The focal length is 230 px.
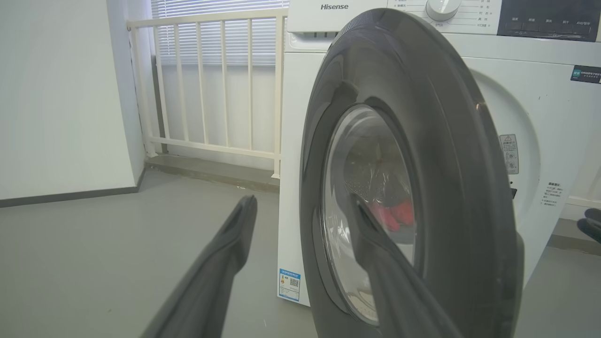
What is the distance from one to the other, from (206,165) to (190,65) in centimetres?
67.9

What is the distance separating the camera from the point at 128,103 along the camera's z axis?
1368mm

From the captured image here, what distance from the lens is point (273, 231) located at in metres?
1.037

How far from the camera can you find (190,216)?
116.2 centimetres

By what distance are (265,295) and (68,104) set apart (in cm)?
138.1

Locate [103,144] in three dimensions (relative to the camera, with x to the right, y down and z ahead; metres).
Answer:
(-1.117, -0.100, 1.265)

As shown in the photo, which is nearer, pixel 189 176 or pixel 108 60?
pixel 108 60

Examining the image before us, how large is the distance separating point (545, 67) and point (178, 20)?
1.642 meters

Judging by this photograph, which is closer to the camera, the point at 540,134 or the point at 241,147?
the point at 540,134

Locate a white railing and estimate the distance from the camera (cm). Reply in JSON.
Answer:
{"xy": [211, 85], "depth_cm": 143.6}

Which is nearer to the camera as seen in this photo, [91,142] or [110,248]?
[110,248]

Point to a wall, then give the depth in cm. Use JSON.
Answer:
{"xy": [60, 94], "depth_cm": 110.9}

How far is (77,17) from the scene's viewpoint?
102.8cm

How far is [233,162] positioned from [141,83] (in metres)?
0.809

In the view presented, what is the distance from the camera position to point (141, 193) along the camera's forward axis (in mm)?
1404

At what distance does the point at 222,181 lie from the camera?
1.551m

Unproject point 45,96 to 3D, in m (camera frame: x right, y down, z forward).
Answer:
(-1.288, -0.333, 1.087)

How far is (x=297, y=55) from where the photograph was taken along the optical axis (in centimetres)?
47.7

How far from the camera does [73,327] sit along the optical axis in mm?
584
